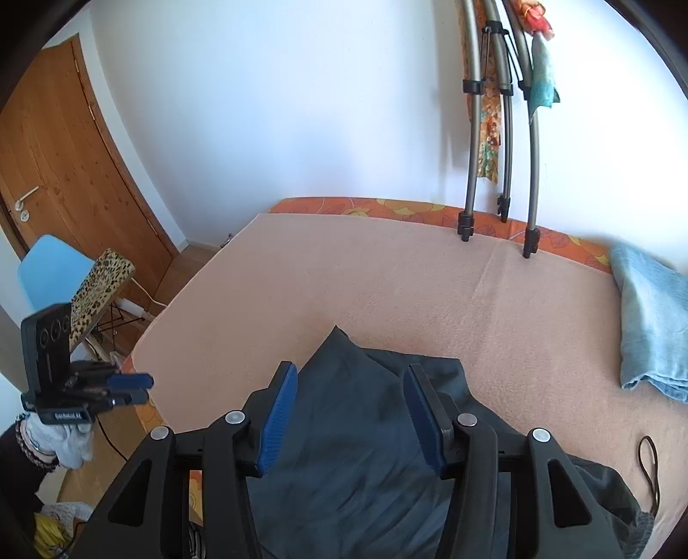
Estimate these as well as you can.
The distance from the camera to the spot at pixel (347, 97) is 15.5 inches.
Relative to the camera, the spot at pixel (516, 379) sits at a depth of 9.3 inches.
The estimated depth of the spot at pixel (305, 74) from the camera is 14.9 inches.
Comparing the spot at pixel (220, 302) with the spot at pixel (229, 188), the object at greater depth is the spot at pixel (229, 188).
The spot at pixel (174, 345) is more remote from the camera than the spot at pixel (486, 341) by 5.2 inches.
